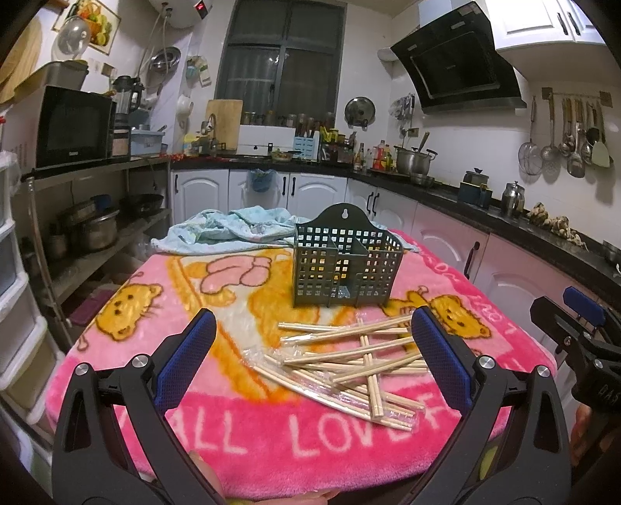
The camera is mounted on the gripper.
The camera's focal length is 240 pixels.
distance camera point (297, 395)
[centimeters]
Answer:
approximately 22.5 centimeters
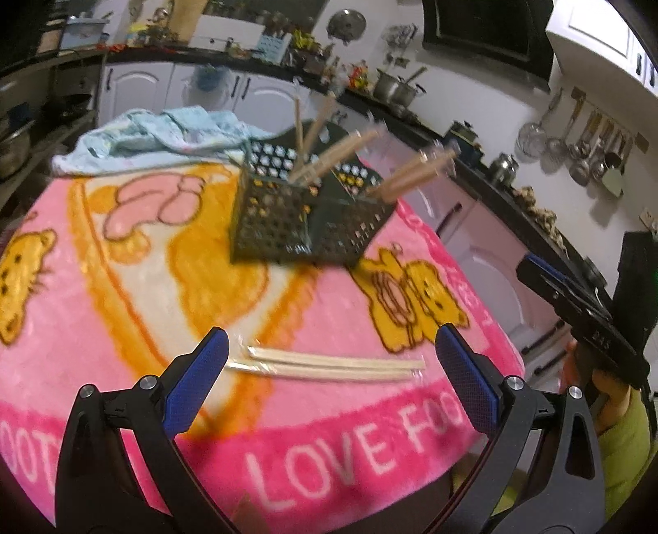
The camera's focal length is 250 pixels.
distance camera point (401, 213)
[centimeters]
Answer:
approximately 57.2 centimeters
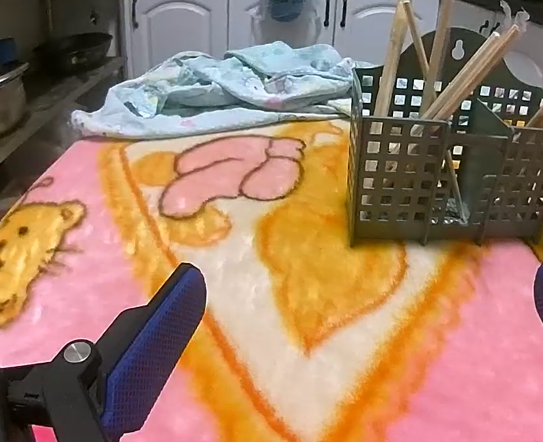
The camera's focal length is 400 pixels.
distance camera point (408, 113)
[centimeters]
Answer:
approximately 31.4 centimeters
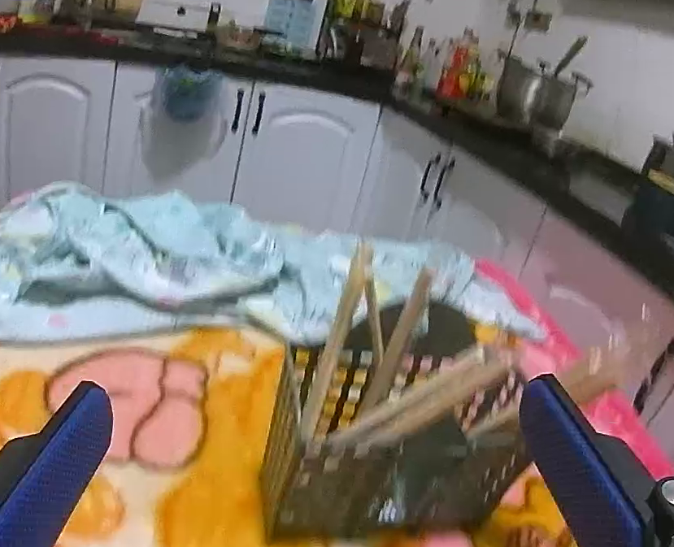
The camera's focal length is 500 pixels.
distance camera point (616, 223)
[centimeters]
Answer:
approximately 66.5 centimeters
